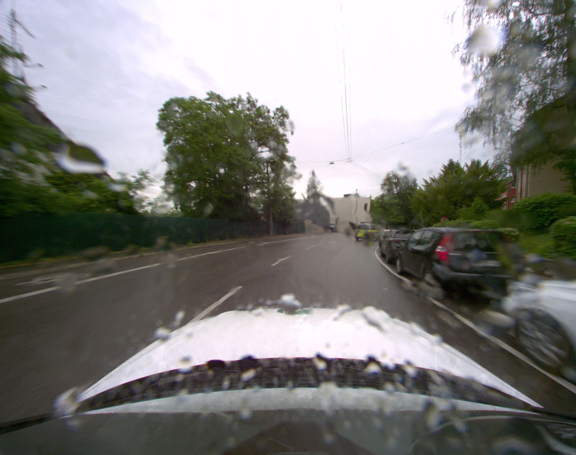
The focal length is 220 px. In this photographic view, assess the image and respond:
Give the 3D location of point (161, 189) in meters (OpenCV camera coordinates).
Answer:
(-10.94, -3.01, 18.07)

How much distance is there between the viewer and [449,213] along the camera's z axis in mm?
21149

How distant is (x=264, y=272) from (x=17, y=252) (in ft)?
26.7

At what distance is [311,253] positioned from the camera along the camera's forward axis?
40.5ft

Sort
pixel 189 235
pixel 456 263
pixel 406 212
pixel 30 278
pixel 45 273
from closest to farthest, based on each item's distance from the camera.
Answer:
pixel 456 263, pixel 30 278, pixel 45 273, pixel 189 235, pixel 406 212

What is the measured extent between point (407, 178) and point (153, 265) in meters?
60.9

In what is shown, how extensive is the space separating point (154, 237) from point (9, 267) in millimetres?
5898

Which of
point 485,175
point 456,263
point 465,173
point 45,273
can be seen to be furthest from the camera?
point 465,173

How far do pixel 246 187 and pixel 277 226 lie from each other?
6444 mm

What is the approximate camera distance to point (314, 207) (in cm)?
4066

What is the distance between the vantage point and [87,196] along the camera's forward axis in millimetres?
9923

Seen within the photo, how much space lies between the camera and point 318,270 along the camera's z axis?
773 cm

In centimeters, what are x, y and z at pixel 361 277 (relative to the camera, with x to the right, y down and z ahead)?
(212, 154, 659)

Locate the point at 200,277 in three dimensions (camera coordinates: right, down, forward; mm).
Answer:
(-2644, 1469, 6237)

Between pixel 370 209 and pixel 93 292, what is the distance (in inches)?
2128

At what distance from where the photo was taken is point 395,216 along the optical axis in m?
52.4

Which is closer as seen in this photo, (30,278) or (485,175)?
(30,278)

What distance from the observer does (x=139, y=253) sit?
31.9 ft

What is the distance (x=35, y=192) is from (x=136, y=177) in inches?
185

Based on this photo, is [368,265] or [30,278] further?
[368,265]

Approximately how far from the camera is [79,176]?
34.7 feet

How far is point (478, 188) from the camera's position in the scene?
2007 centimetres

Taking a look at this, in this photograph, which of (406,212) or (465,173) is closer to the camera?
(465,173)
